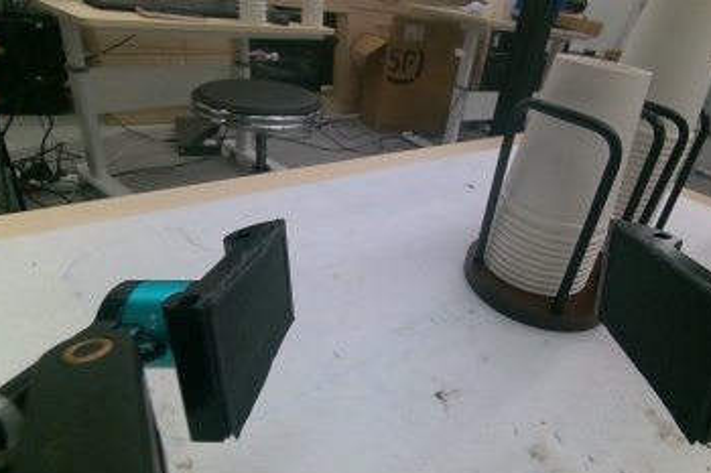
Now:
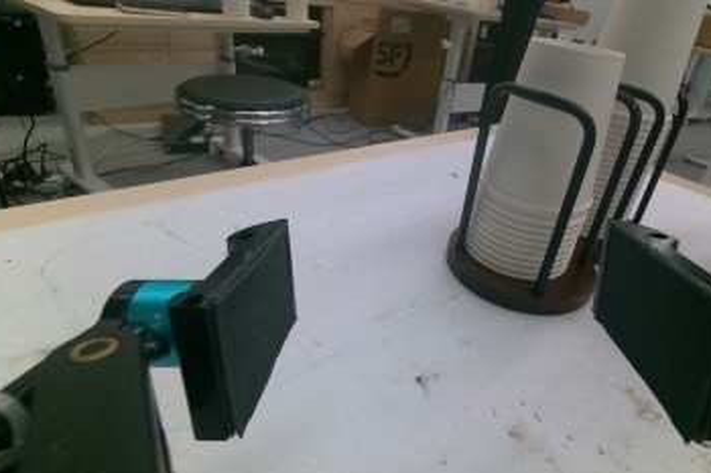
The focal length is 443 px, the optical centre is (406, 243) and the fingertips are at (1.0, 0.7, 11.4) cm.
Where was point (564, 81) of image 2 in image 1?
[589, 98]
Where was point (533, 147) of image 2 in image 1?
[556, 163]
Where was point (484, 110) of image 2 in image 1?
[498, 120]
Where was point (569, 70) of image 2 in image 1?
[595, 87]
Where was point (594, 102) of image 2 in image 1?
[619, 120]
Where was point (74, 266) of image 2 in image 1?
[96, 272]
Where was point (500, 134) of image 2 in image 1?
[523, 150]
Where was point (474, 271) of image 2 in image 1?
[492, 285]
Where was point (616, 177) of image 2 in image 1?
[638, 194]
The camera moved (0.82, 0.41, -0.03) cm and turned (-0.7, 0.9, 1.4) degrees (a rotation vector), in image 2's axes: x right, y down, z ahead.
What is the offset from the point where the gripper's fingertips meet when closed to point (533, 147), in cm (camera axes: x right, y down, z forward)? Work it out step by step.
In image 1: (556, 163)
Lens distortion: small
Corrected for the turn = (556, 163) rotated by (0.7, -0.9, -1.4) degrees = (547, 154)
Parallax in x = 547 - 533 = 14 px
Pixels from centre = 547 - 406 = 141 px
Depth = (focal length * move right - pixels from centre * move ahead) / parallax = (443 * 0.82 - 141 * (-0.03)) / 14 = (363.26 - (-4.23)) / 14 = 367.49 / 14 = 26.2 cm
Right of the camera = (x - centre x) * depth / focal length = (533 - 406) * 26.2 / 443 = 7.5 cm
Down from the camera = (y - centre y) * depth / focal length = (147 - 243) * 26.2 / 443 = -5.7 cm
From the fingertips = (right, down, depth) - fingertips = (7.5, -5.7, 26.2) - (1.0, 0.7, 11.4) = (6.5, -6.4, 14.8) cm
Between the fingers? no
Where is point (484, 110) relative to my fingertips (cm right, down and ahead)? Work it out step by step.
In image 1: (498, 120)
Lens distortion: small
Corrected for the turn = (498, 120) rotated by (0.7, -0.9, -1.4) degrees = (488, 112)
Parallax in x = 488 - 484 = 4 px, too small to triangulate
Depth: about 26.5 cm
Right of the camera = (x - centre x) * depth / focal length = (484 - 406) * 26.5 / 443 = 4.7 cm
Down from the camera = (y - centre y) * depth / focal length = (110 - 243) * 26.5 / 443 = -8.0 cm
From the fingertips = (right, down, depth) - fingertips = (4.7, -8.0, 26.5) - (1.0, 0.7, 11.4) = (3.7, -8.7, 15.1) cm
Between the fingers? no
